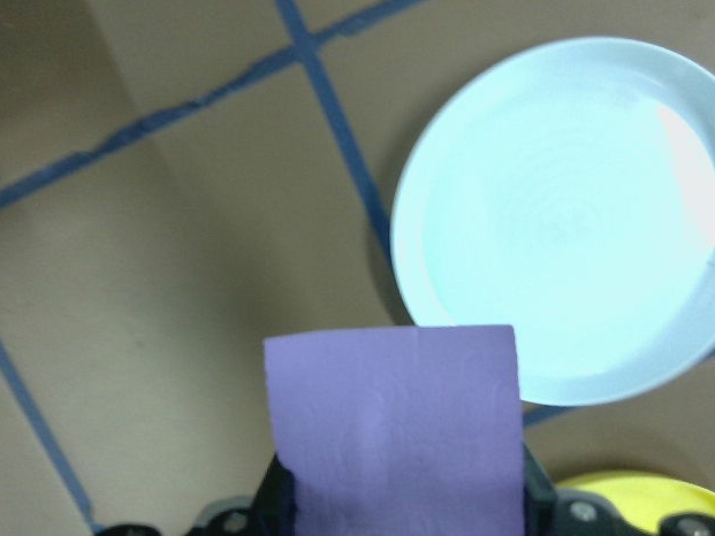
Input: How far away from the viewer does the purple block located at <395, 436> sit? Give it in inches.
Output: 5.0in
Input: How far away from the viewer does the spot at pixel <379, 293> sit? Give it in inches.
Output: 11.7in
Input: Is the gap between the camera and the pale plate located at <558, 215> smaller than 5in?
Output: nope
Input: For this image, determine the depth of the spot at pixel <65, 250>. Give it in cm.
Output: 30.4cm
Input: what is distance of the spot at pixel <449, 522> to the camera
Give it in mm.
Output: 126mm
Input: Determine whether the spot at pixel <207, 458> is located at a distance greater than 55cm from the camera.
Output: nope
